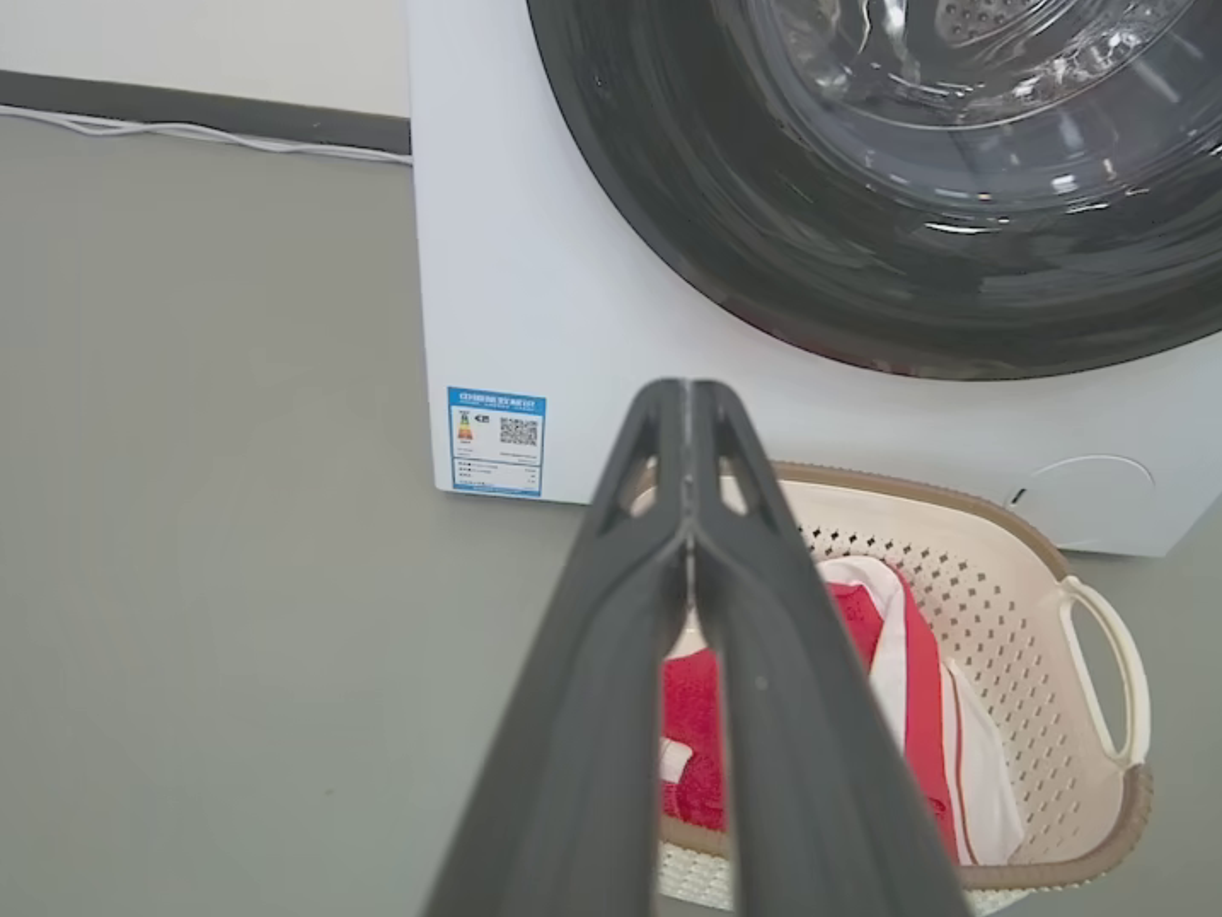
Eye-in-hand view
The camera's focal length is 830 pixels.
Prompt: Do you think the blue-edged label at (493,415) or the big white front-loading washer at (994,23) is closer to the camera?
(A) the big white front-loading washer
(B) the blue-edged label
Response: (A)

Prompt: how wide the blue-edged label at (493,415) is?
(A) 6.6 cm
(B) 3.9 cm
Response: (A)

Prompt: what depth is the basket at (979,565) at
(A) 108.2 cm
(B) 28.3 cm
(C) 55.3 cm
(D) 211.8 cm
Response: (C)

